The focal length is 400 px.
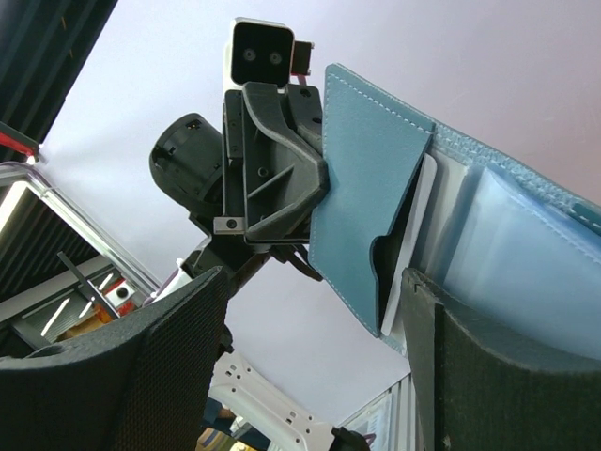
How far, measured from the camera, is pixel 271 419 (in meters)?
0.547

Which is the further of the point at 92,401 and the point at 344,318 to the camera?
the point at 344,318

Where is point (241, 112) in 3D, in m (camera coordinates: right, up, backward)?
(-0.037, 0.073, -0.264)

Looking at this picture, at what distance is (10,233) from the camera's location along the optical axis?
11.584ft

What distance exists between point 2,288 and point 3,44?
2.581m

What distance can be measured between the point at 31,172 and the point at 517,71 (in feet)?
3.321

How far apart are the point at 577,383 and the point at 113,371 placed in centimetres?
7.0

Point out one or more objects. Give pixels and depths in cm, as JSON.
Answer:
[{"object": "blue pocket", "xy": [363, 178], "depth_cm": 15.6}]

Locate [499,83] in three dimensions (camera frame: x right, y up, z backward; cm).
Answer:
(33.3, 23.8, -64.8)

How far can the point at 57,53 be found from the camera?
2530 mm

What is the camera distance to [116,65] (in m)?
0.821

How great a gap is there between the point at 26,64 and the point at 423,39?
257.6 cm

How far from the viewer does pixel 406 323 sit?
0.131 m

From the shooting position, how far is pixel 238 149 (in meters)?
0.259

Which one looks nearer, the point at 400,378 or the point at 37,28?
the point at 400,378

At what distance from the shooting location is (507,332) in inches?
3.30

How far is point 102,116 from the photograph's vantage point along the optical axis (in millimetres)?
864

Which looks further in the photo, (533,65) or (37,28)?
(37,28)
